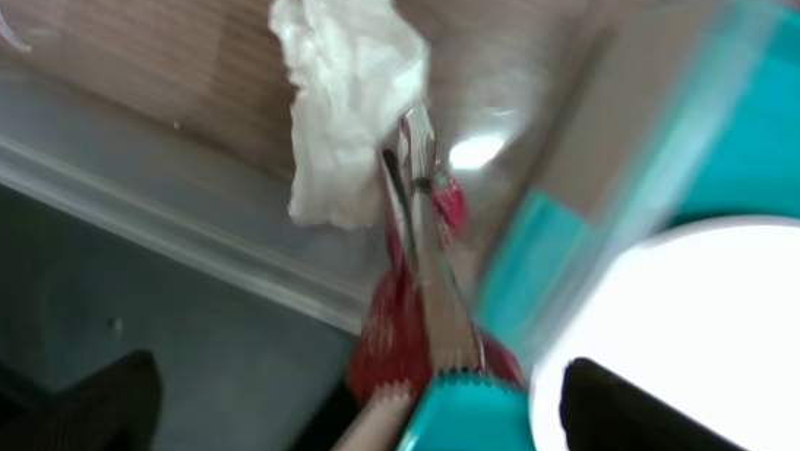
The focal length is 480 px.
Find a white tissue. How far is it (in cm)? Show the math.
Pixel: (356, 54)
Edge pixels: (298, 88), (426, 74)
Span in the image = sqrt((426 - 298)**2 + (88 - 74)**2) = 129 px
Physical span ~ 4.9 cm
Depth = focal length * physical span / span in the image = 480 * 4.9 / 129 = 18.2 cm
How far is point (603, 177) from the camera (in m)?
0.23
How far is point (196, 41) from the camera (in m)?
0.23
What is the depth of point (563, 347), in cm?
23.7
